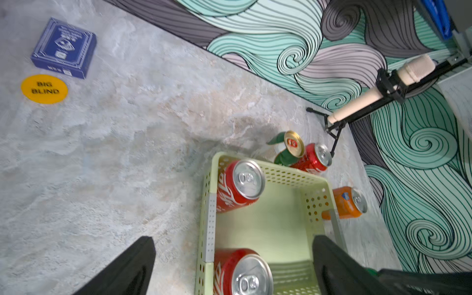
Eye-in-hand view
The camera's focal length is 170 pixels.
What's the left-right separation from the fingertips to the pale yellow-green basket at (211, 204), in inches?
Around 1.2 in left.
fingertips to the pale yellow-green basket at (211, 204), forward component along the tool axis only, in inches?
It's 4.3 in.
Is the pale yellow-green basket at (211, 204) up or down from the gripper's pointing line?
Move the gripper down.
